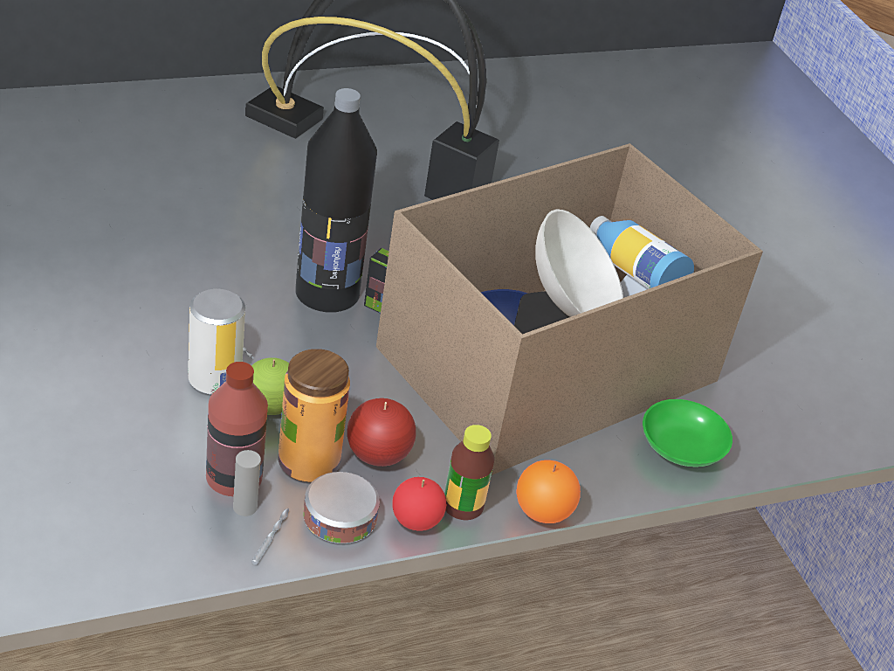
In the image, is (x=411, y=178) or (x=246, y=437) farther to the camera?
(x=411, y=178)

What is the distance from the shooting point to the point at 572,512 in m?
1.647

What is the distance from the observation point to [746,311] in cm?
203.0

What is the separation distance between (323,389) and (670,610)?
1352 millimetres

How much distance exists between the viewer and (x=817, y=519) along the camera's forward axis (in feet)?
8.985

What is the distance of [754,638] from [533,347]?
1312mm

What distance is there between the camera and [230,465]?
5.243 ft

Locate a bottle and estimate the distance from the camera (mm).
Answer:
(234,426), 1559 mm

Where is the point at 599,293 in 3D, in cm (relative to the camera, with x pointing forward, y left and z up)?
(181.8, -19.5, 5.3)

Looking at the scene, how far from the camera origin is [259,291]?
1.917 m

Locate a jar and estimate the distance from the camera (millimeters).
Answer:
[313,414], 1586 millimeters

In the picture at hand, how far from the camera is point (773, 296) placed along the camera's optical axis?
206.5 cm

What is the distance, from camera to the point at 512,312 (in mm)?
1869

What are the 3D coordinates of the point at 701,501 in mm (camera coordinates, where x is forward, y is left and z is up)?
(1729, -310, -202)

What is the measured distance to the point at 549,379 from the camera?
5.437ft

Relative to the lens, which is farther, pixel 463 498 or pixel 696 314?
pixel 696 314

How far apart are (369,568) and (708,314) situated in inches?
21.27

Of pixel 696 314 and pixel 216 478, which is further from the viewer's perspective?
pixel 696 314

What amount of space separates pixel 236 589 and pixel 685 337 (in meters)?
0.644
